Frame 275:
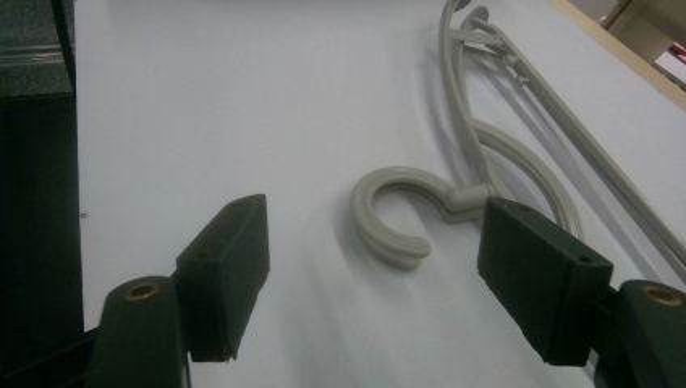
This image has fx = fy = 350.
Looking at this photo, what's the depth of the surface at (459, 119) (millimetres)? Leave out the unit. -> 248
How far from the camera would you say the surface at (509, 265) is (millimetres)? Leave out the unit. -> 89
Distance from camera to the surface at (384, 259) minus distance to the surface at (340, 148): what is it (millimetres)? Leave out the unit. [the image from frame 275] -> -43
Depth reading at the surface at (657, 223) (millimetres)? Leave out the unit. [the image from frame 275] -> 230
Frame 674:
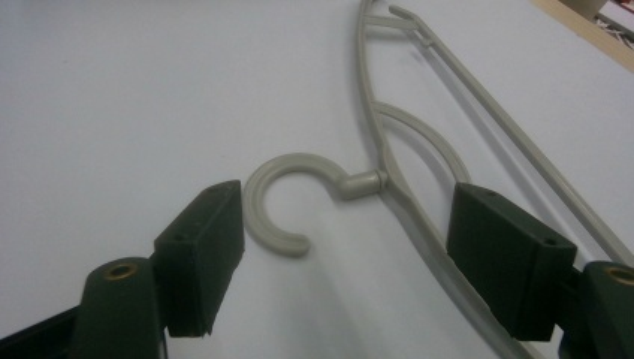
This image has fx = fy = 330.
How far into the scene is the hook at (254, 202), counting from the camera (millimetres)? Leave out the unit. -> 184
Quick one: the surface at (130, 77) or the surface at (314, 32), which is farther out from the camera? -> surface at (314, 32)
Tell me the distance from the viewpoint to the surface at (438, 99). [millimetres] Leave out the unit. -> 253
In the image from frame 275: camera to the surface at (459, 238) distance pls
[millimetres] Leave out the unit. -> 207
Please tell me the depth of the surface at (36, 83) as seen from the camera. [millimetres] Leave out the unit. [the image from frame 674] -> 214
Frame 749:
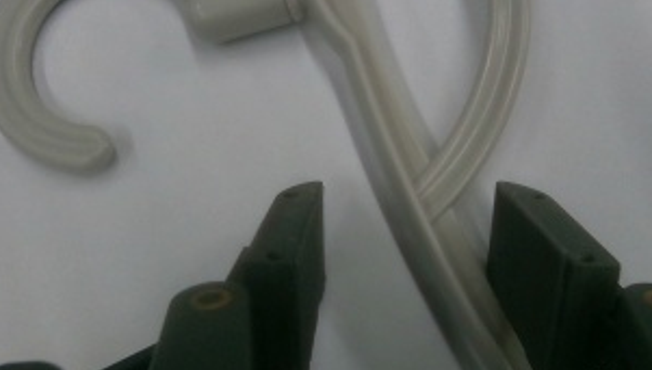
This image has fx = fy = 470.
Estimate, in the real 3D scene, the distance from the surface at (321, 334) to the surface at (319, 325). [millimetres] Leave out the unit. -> 2
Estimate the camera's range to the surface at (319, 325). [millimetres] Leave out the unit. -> 108
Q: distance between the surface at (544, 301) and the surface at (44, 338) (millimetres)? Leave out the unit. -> 108
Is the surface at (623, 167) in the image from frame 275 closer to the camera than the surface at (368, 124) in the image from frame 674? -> No
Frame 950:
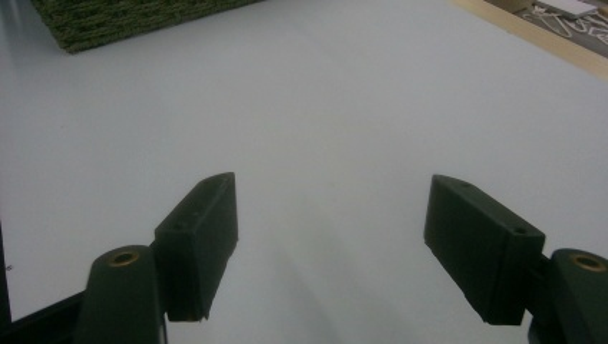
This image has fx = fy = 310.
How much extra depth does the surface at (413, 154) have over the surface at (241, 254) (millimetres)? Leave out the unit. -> 53
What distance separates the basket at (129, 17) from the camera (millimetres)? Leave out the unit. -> 310
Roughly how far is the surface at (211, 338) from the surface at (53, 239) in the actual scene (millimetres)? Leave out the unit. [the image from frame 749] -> 80
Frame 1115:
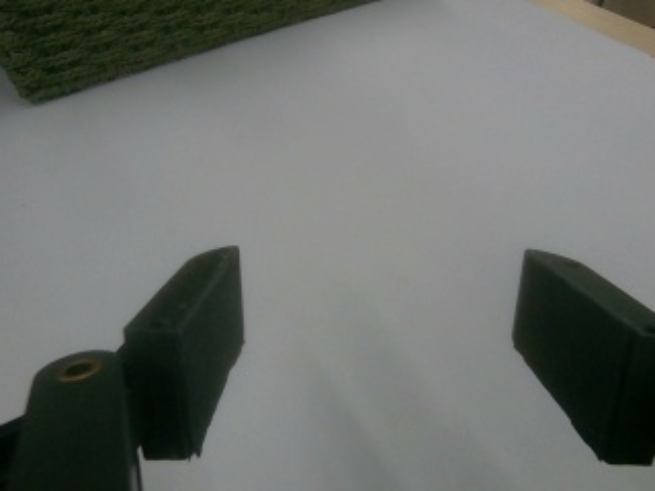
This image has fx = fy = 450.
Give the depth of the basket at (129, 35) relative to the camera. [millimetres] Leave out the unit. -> 321
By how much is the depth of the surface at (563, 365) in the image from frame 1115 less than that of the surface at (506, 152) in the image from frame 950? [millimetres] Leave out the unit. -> 165
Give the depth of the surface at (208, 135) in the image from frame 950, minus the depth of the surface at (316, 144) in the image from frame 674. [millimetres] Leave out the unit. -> 33
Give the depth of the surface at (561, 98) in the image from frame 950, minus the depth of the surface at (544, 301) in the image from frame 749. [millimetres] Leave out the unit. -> 220
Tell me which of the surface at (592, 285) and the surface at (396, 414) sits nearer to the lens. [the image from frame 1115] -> surface at (592, 285)
